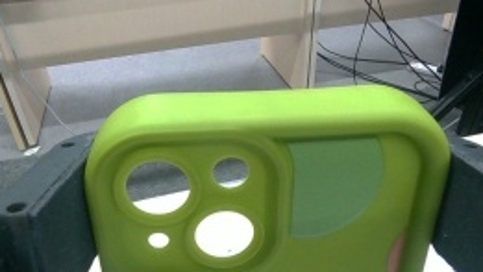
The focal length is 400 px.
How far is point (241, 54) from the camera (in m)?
2.352
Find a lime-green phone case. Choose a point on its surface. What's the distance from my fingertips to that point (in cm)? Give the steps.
Where the fingertips would meet: at (262, 153), depth ~ 11.4 cm
Lime-green phone case: at (263, 259), depth ~ 8.4 cm
Ahead = object depth - fingertip depth = 8.4 - 11.4 = -3.0 cm
Right of the fingertips ~ -0.2 cm
Down from the fingertips ~ 2.0 cm
Distance = sqrt(ahead**2 + right**2 + down**2) = sqrt((-3.0)**2 + (-0.2)**2 + 2.0**2) = 3.6 cm
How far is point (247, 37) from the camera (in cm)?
166.9
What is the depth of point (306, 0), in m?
1.603
